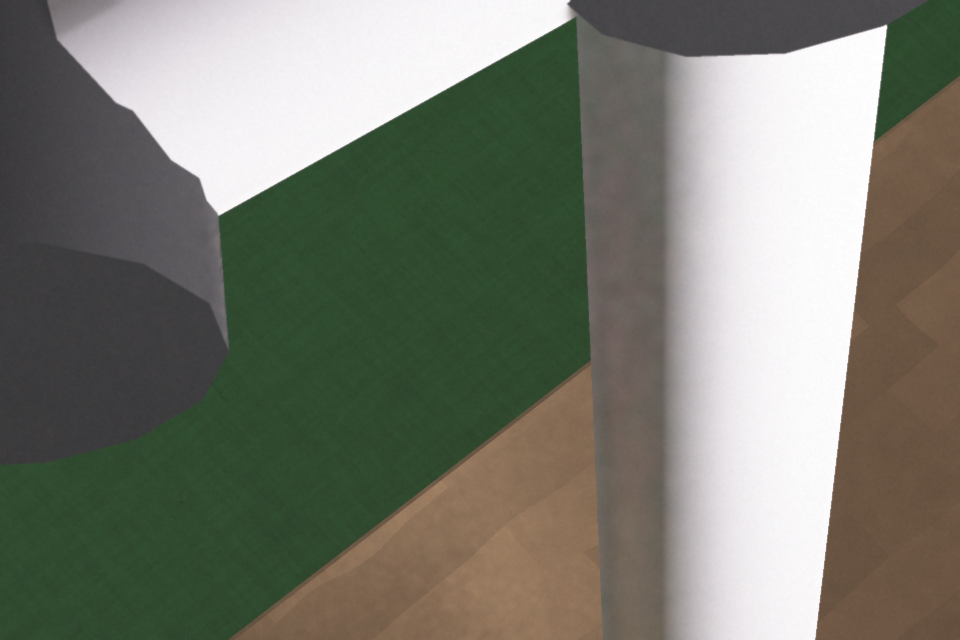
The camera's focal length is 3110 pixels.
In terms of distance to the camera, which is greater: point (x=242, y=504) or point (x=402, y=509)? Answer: Point (x=242, y=504).
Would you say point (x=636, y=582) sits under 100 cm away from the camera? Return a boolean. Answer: True
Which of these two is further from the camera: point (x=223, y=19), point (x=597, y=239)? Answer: Point (x=597, y=239).
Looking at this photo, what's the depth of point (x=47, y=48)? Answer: 42.3 cm.
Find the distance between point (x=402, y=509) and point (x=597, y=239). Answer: 51.5 cm.
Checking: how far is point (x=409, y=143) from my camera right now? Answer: 201.8 cm.
